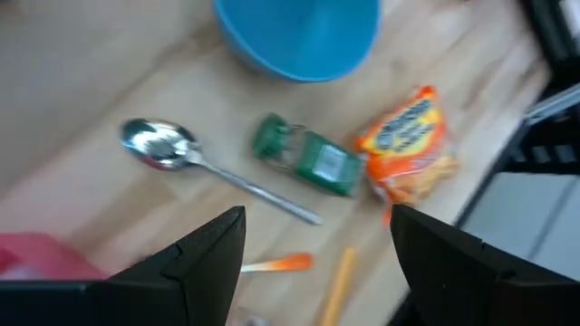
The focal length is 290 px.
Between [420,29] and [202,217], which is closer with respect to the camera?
[202,217]

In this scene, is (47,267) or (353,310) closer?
(47,267)

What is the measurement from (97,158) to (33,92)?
0.06 m

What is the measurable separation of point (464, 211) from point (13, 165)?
1.624 feet

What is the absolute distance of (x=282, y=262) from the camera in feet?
0.95

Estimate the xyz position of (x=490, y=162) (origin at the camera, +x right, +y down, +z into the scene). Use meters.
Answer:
(0.299, -0.005, 0.439)

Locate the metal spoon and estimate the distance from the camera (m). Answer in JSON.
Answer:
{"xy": [186, 158], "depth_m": 0.252}

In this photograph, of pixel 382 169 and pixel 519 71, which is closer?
pixel 382 169

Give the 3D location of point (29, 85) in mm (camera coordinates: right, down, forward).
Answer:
(-192, -59, 212)

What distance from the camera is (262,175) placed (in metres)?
0.29

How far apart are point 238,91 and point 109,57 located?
0.352 feet

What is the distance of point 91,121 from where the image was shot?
22.8 cm

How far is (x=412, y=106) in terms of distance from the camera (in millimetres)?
333

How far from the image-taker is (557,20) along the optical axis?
0.49 meters

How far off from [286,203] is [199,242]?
223 millimetres

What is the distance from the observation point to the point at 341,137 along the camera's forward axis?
12.82 inches

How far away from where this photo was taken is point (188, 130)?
0.26 metres

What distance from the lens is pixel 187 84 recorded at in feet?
0.85
